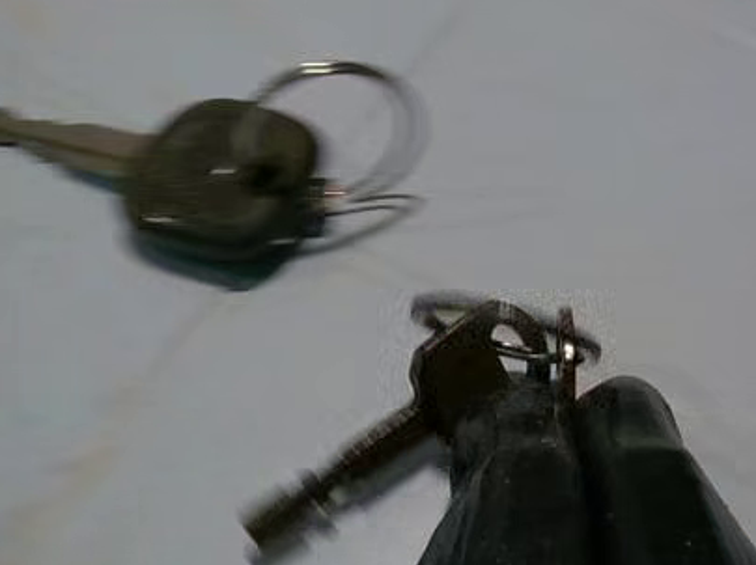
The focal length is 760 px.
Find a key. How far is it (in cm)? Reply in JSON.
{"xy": [456, 370], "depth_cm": 12.3}
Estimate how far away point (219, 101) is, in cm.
14.3
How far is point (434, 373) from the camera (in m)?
0.12
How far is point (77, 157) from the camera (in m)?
0.15
